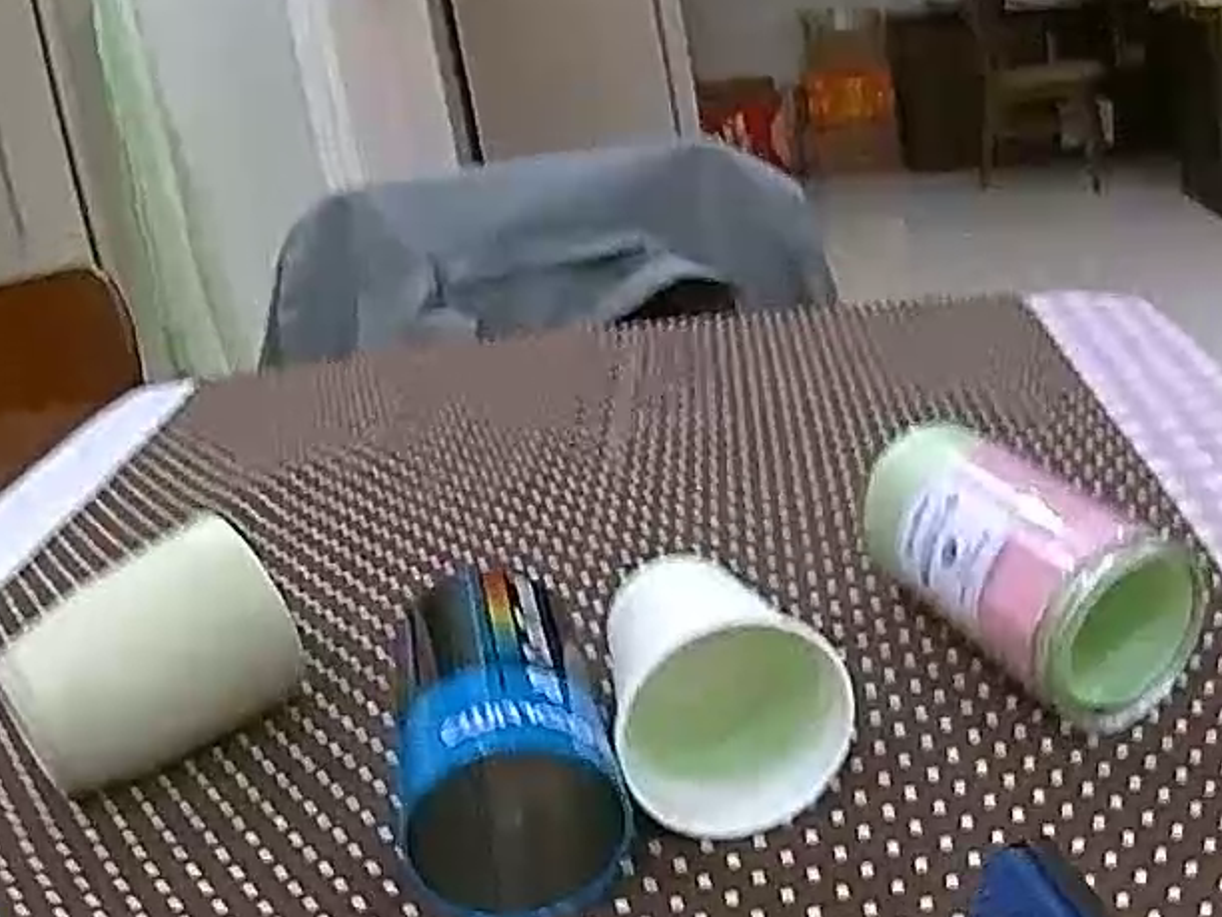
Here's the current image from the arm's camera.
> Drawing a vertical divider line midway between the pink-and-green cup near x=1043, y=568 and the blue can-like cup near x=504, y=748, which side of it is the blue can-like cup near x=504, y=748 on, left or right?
left
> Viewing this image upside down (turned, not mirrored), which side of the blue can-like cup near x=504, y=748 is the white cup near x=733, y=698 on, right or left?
left
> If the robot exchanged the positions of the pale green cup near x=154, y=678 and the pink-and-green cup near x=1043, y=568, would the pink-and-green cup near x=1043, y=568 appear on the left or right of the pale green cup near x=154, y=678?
left
